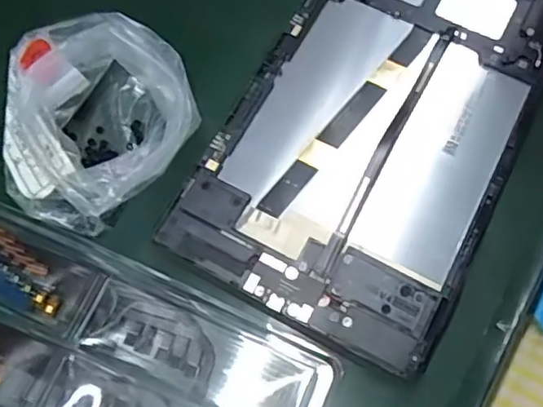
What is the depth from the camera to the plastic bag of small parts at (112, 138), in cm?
32.6
